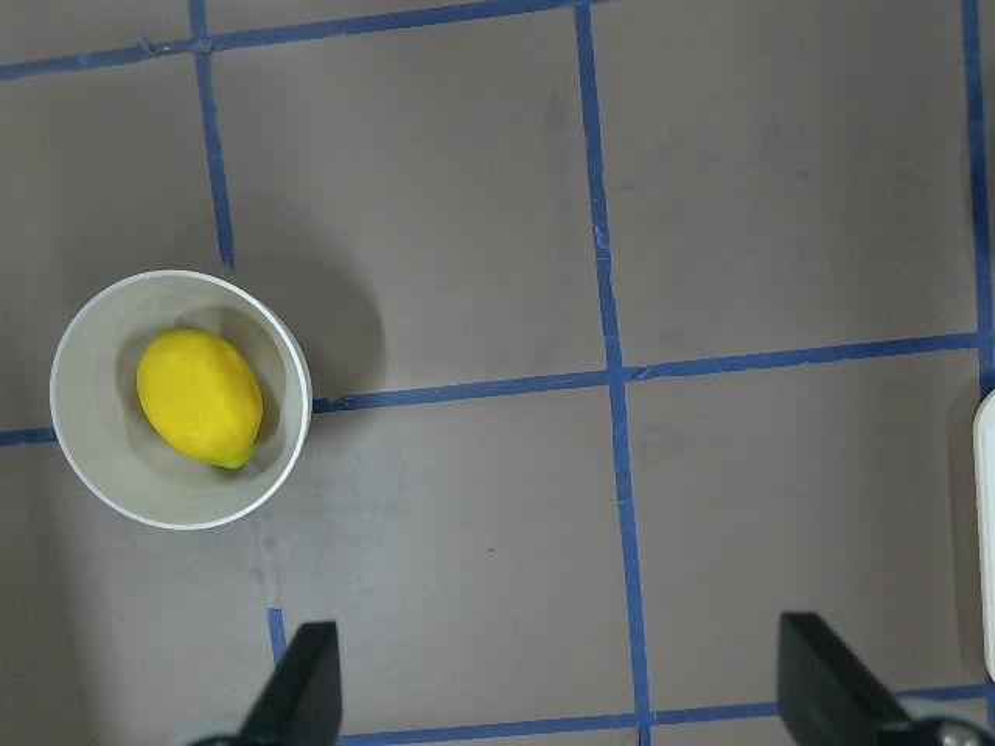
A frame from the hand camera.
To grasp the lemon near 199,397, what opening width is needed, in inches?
3.1 in.

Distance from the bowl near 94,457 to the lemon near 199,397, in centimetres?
7.4 cm.

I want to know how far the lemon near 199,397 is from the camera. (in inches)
16.9 in.

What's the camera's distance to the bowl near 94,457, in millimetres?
431 mm.

